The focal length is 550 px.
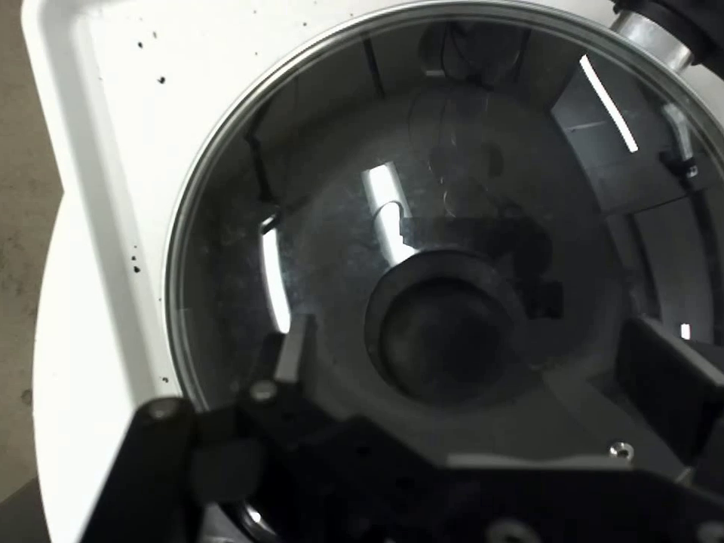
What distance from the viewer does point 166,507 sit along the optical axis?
0.084 metres

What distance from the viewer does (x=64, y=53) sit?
0.347m

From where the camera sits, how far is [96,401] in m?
0.396

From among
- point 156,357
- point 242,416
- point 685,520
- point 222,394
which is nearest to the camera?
point 685,520

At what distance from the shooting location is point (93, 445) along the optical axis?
0.402 m

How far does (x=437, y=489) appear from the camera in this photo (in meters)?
0.083

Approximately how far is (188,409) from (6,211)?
1.333 metres

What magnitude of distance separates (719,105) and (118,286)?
380mm

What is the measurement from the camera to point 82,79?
0.356 meters

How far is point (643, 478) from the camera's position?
0.313 feet

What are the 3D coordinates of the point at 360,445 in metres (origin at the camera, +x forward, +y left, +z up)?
(0.092, 0.000, -0.029)

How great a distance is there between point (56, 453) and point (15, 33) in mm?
1075

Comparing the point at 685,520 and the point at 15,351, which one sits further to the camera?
the point at 15,351

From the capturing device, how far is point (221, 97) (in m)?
0.352

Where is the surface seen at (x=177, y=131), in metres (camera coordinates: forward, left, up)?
(0.359, 0.120, 0.091)

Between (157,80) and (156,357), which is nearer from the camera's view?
(157,80)

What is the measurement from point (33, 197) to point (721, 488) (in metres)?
1.355

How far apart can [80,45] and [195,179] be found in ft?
0.630

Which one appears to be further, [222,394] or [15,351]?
[15,351]

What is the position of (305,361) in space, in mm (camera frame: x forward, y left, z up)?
(130, 13, -21)

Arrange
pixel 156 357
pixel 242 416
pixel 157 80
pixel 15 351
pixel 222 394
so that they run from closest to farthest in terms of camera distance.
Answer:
pixel 242 416 → pixel 222 394 → pixel 157 80 → pixel 156 357 → pixel 15 351

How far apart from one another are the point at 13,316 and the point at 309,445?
1.386 m

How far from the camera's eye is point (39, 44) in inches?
13.20
